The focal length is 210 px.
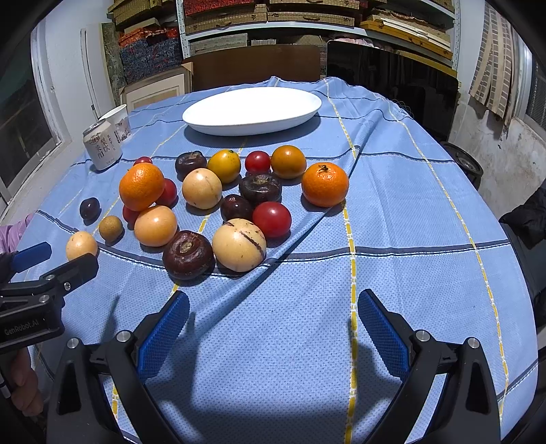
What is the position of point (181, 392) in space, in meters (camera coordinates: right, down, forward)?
(-0.062, 0.105, 0.099)

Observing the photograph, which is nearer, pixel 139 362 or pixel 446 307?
pixel 139 362

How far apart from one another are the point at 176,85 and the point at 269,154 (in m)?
1.341

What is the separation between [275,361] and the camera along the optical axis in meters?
0.115

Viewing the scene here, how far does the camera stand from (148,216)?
0.163 metres

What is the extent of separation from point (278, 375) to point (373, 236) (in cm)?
13.7

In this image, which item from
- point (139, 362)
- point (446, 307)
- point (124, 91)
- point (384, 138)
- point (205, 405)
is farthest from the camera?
point (124, 91)

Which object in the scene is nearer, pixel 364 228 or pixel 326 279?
pixel 326 279

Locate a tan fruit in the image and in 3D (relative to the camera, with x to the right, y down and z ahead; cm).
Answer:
(238, 244), at (-2.4, 0.8, 14.3)

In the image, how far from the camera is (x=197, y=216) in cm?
20.1

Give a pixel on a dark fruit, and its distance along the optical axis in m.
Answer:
(187, 254), 0.148 m

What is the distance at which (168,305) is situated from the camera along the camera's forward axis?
0.088m

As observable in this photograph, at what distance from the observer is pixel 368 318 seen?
9.3cm

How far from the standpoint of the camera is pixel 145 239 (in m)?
0.162

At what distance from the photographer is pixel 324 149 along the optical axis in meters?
0.274

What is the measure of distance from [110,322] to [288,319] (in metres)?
0.151

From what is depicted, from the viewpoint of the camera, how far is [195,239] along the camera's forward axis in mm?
158

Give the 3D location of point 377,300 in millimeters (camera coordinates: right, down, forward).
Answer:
(51, 33, 91)

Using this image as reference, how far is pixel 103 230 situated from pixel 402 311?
0.937 feet
